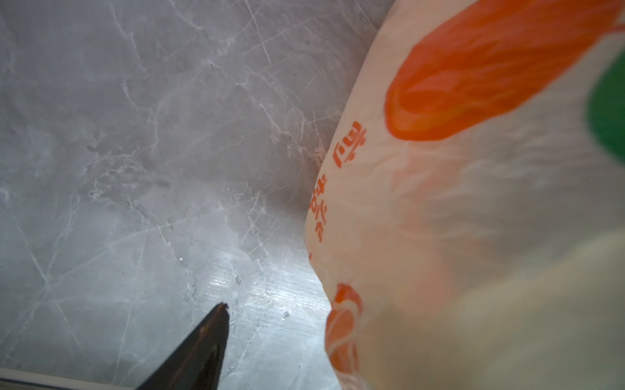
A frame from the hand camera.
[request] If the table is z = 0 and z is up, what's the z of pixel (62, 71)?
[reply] 0 millimetres.
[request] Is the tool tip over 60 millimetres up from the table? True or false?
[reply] True.
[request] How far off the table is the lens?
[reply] 205 millimetres.
